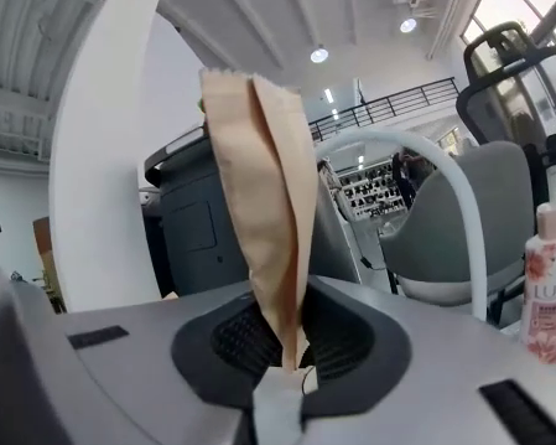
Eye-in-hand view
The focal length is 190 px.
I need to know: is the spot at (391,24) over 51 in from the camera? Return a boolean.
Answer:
true
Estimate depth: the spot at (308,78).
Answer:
4.694 m
